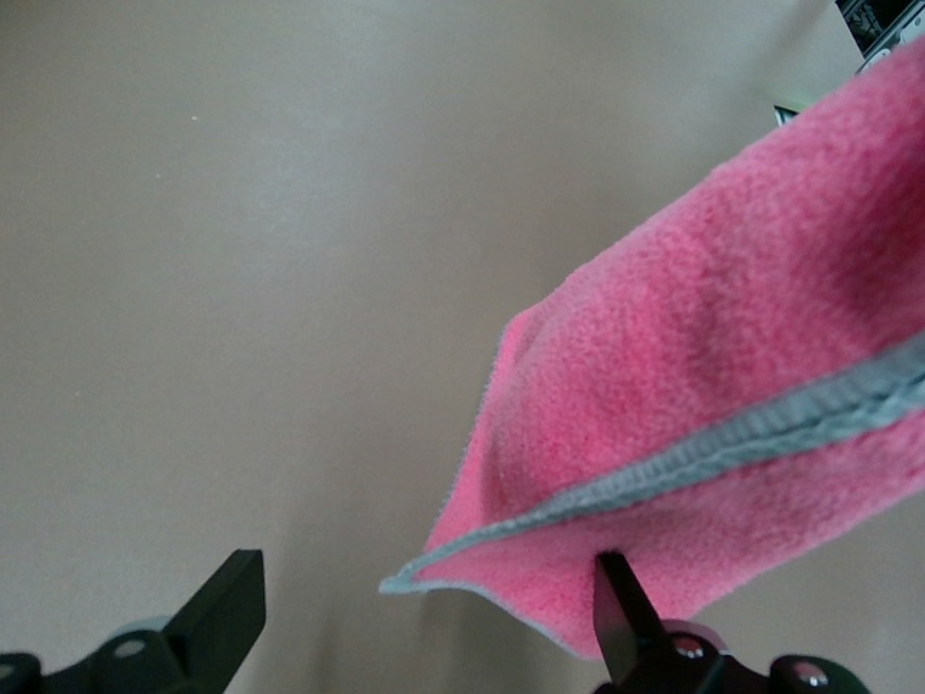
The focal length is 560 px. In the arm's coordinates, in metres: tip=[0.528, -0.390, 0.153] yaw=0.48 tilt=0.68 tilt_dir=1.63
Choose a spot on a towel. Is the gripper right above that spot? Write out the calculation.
Towel: at (704, 408)
Where the gripper would land: (356, 615)
Error right in the image ~ 0.045 m
Error up in the image ~ 0.023 m
Image right, in the arm's axes = (cos(yaw), sin(yaw)) = (cos(0.48), sin(0.48)) = (0.887, 0.462)
Image up, in the arm's axes = (-sin(yaw), cos(yaw)) = (-0.462, 0.887)
Move = error right * image right + error up * image up = 0.045 * (0.887, 0.462) + 0.023 * (-0.462, 0.887) = (0.029, 0.041) m
New position = tip + move = (0.528, -0.390) + (0.029, 0.041) = (0.557, -0.349) m
Distance to move = sqrt(0.029**2 + 0.041**2) = 0.050 m
Lined up (within 0.02 m)? 0.050 >= 0.02, so no
